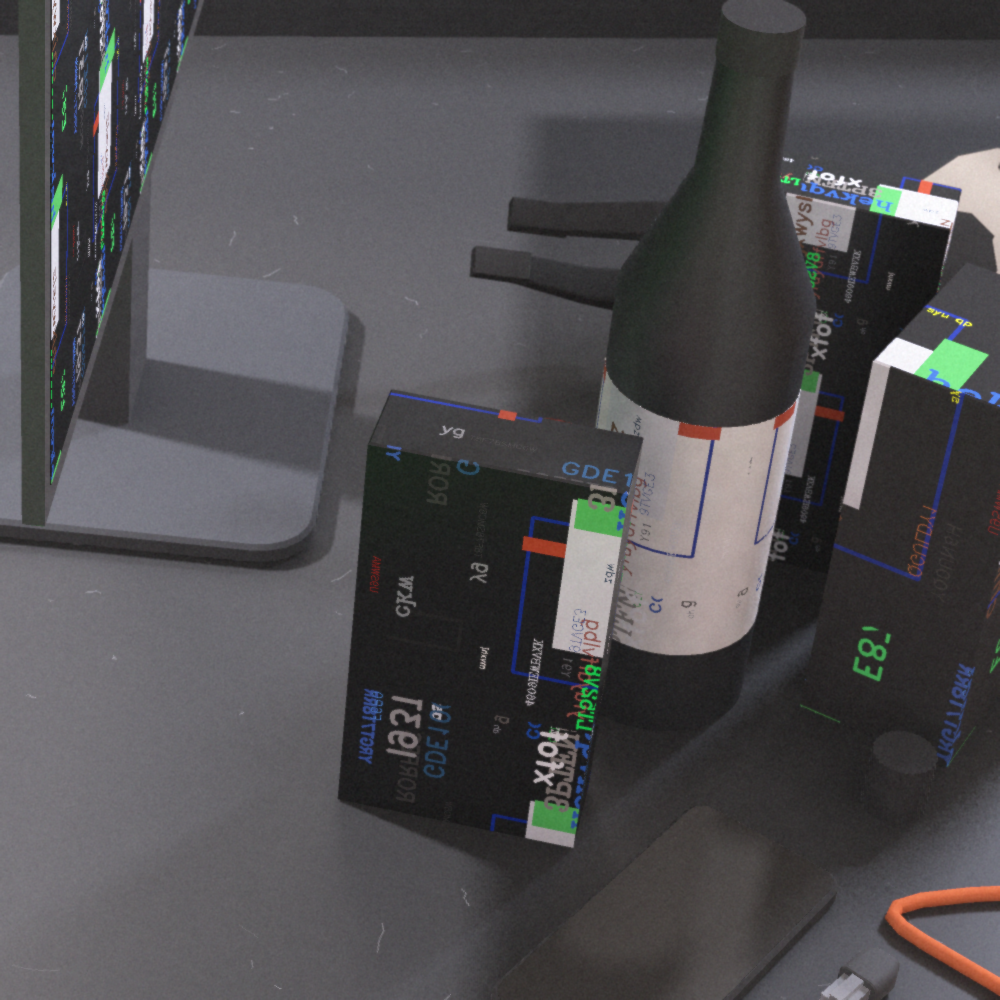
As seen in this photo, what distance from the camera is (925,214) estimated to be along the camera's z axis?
1.090 meters

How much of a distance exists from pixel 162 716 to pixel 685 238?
0.286 meters

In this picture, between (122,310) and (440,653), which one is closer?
(440,653)

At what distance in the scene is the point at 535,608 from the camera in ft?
3.178

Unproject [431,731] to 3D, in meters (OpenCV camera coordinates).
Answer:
(-0.026, 0.087, 1.011)

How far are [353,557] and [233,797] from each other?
0.164 m

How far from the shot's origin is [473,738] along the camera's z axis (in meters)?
1.009

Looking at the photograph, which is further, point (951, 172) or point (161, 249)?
point (161, 249)

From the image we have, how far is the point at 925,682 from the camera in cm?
107.4

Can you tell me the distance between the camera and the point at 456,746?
1.013 metres

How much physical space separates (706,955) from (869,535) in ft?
0.601

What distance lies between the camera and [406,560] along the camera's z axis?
0.968 metres

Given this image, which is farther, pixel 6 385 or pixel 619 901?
pixel 6 385

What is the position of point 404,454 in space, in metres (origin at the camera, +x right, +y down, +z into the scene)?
(-0.033, -0.016, 0.942)

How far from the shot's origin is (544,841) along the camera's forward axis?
1.031m

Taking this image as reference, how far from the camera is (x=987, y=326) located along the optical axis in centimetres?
104.3

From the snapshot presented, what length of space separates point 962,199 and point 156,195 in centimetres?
42.1
